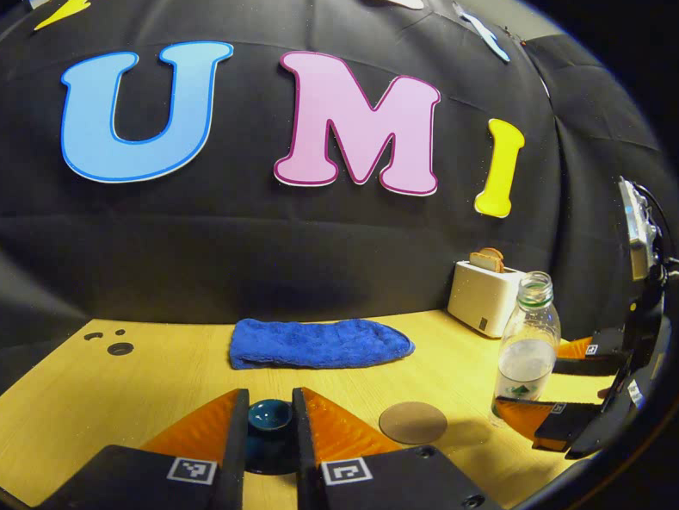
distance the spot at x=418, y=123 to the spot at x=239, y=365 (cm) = 62.6
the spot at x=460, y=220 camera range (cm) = 63.4
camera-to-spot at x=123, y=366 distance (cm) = 32.7
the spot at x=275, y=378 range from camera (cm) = 40.1
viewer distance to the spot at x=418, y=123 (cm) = 50.7
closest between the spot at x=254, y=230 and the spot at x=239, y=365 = spot at x=239, y=365
